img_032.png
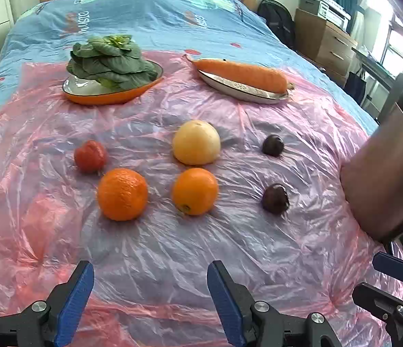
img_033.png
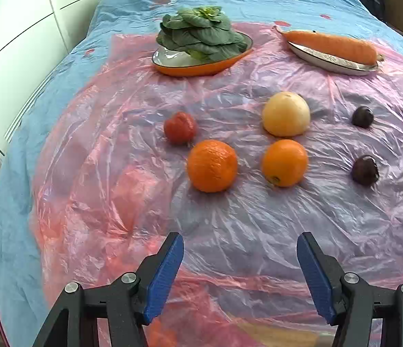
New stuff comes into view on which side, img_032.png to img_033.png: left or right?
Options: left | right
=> left
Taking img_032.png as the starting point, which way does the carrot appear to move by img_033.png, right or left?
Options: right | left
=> right
